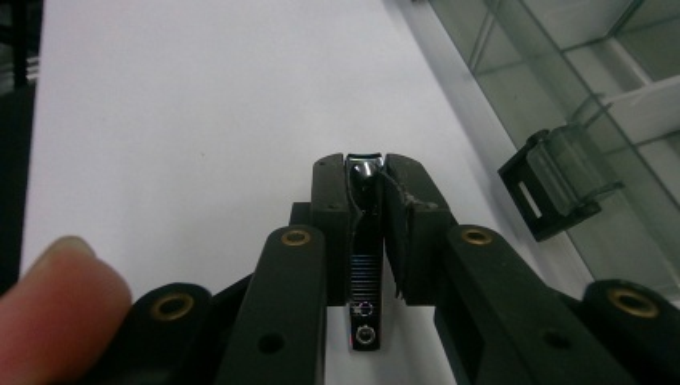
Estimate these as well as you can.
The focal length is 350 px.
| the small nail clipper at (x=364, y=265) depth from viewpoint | 9 cm. |
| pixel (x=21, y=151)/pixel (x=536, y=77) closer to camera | Pixel (x=536, y=77). |
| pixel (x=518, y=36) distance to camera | 10 cm. |
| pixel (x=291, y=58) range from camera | 15 cm. |
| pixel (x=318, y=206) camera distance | 8 cm. |
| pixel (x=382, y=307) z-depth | 10 cm. |
